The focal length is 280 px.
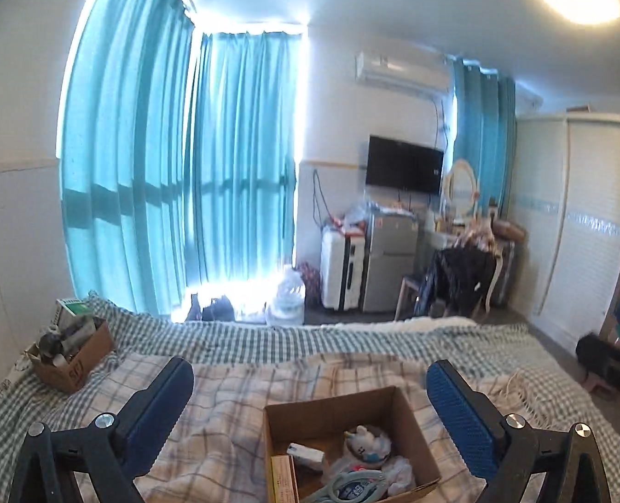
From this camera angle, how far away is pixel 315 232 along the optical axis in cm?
244.6

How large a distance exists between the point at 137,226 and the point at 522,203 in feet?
10.748

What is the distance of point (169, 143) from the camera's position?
1.673 meters

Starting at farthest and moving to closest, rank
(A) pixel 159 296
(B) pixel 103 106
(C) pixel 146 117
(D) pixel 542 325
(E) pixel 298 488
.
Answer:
(D) pixel 542 325
(A) pixel 159 296
(C) pixel 146 117
(B) pixel 103 106
(E) pixel 298 488

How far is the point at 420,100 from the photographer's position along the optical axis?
86.66 inches

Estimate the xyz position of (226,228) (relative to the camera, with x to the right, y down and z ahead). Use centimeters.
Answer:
(-73.6, -21.3, 241.9)

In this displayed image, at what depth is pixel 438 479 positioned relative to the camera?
235 mm

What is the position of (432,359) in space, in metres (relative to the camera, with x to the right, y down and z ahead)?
(0.300, 0.256, 0.604)

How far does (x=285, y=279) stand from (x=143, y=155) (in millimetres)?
1212

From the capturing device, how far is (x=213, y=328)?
725mm

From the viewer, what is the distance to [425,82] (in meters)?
2.045

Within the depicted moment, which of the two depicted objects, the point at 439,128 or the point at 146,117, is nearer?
the point at 146,117

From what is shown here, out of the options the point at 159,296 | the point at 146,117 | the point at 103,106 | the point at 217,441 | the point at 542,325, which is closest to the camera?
the point at 217,441

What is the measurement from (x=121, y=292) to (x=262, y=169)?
159.7cm

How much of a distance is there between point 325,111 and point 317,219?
0.944 m

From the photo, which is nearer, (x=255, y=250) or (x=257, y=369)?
(x=257, y=369)

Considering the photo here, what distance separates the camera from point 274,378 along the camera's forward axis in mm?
544

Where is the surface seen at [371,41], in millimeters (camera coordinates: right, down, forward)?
(545, -1926, 2003)

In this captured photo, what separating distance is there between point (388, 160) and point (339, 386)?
6.946 ft

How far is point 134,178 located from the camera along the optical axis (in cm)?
127.2

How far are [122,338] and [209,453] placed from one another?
452 mm

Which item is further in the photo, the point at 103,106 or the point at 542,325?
the point at 542,325

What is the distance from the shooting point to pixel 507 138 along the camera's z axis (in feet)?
7.399
